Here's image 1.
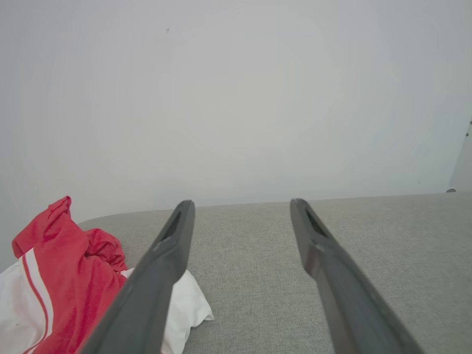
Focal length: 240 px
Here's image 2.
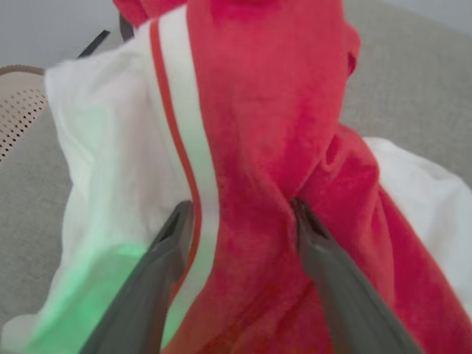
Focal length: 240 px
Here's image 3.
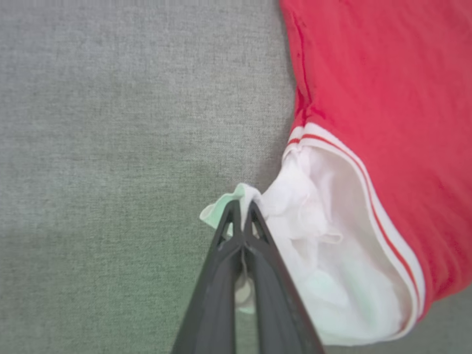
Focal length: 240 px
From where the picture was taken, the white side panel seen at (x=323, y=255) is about 0.120 meters away.
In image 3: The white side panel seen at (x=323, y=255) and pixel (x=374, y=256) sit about 0.026 meters from each other.
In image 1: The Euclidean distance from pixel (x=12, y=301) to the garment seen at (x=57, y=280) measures 0.049 meters.
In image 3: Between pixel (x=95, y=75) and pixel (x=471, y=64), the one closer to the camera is pixel (x=95, y=75).
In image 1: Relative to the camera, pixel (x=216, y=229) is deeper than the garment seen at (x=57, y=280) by 0.167 meters.
